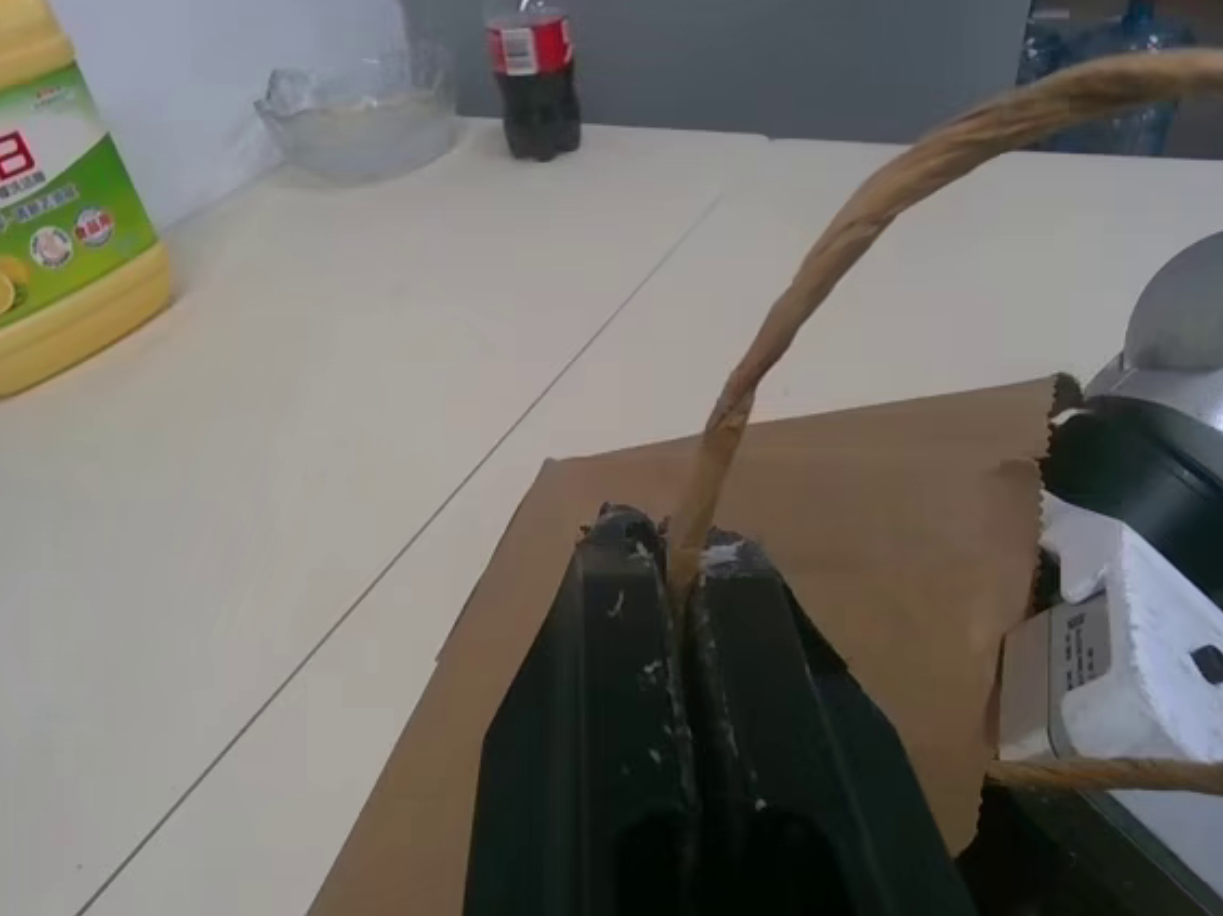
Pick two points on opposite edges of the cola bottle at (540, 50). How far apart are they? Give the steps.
Physical span ≈ 5.7 cm
Edges: (492, 57), (572, 46)
Span in pixels = √((572 − 492)² + (57 − 46)²) = 81 px
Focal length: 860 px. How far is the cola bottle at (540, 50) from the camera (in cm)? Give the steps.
Depth = focal length × physical span ÷ span in pixels = 860 × 5.7 ÷ 81 = 60.5 cm
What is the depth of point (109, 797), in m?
0.28
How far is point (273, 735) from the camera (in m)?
0.28
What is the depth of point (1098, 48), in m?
1.32
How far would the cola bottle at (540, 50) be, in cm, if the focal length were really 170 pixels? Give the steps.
Depth = focal length × physical span ÷ span in pixels = 170 × 5.7 ÷ 81 = 12.0 cm
